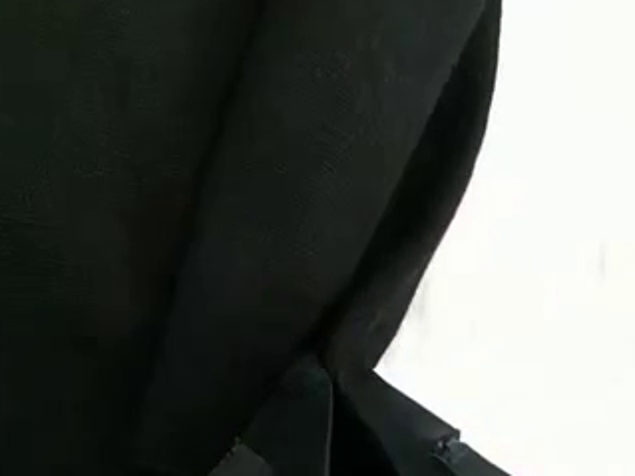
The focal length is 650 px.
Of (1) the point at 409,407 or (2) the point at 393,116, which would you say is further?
(2) the point at 393,116

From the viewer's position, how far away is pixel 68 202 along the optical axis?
0.11 m

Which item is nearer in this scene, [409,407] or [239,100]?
[409,407]

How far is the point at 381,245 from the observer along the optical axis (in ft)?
0.44

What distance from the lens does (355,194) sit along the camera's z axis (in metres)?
0.13

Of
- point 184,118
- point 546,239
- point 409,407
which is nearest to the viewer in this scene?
point 409,407

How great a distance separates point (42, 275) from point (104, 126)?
2.8 cm

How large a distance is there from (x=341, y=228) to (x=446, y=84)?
0.04 meters

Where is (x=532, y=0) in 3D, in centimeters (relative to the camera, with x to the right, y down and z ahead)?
(5.0, -5.5, 16.1)

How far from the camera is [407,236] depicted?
0.14m

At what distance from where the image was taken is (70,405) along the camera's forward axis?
0.11 m

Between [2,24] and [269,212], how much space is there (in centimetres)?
5.4

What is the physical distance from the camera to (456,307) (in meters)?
0.15

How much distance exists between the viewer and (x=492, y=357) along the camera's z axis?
15.3 cm

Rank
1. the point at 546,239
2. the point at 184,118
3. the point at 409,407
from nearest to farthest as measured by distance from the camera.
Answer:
the point at 409,407
the point at 184,118
the point at 546,239

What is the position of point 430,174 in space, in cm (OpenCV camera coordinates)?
(2.4, -1.3, 14.2)

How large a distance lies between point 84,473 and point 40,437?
10 mm

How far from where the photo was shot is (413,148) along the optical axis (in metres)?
0.14

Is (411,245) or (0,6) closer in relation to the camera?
(0,6)

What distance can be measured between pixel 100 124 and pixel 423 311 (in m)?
0.08

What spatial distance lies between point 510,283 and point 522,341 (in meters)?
0.01

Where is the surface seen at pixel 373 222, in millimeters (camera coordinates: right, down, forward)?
(11, -3, 131)

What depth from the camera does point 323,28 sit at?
0.411 feet
